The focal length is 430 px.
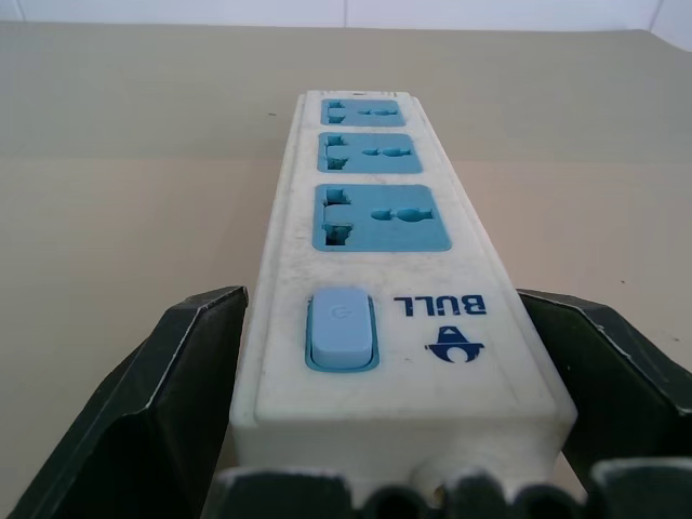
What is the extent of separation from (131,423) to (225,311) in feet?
0.104

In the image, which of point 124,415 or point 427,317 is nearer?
point 124,415

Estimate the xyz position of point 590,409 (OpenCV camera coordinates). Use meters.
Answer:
(0.041, 0.024, 0.069)

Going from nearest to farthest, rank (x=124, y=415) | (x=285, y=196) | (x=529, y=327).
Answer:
(x=124, y=415) → (x=529, y=327) → (x=285, y=196)

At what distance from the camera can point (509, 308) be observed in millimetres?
81

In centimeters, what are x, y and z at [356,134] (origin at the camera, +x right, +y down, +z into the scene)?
(0.6, -4.5, 15.3)

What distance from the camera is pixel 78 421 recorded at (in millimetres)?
57

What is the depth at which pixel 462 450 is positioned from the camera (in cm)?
7.0

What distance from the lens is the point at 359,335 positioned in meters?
0.072

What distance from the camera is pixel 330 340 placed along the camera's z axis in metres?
0.072

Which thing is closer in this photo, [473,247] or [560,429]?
[560,429]

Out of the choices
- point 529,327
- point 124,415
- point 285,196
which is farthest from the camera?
point 285,196

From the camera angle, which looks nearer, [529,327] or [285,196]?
[529,327]

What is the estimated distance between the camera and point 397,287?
0.087m

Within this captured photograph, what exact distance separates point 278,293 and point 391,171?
0.206ft

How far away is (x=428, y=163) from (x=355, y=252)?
0.177 ft

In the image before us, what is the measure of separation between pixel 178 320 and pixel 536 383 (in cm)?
6.0

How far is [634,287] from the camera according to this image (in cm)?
14.5

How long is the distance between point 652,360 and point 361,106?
0.474ft

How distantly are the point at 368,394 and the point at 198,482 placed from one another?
0.030 meters

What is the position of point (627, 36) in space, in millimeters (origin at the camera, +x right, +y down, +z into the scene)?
(323, -251, 478)

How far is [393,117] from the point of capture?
0.557 feet

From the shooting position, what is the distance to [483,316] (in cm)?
8.0
